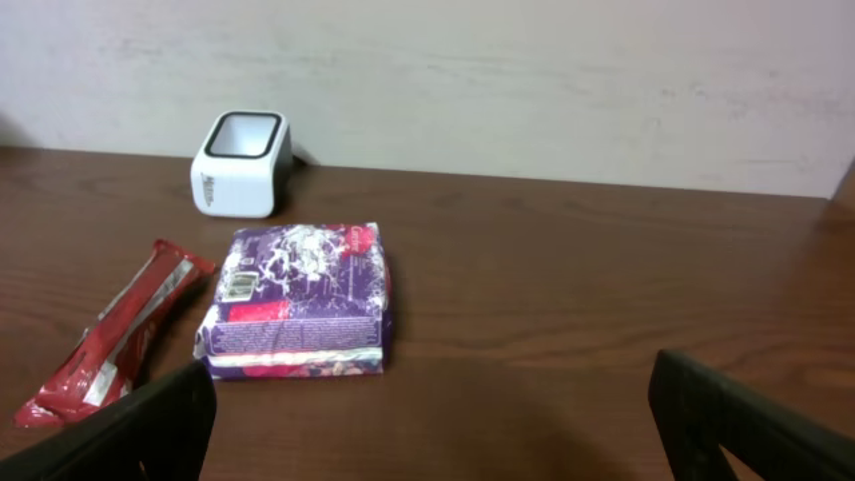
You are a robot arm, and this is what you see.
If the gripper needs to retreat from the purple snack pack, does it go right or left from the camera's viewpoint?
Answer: right
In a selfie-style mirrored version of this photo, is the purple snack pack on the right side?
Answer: yes
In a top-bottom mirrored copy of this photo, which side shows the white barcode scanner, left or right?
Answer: left
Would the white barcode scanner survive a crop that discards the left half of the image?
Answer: no
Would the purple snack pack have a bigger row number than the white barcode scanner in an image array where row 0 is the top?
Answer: yes
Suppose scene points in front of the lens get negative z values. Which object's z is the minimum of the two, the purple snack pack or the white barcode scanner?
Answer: the white barcode scanner
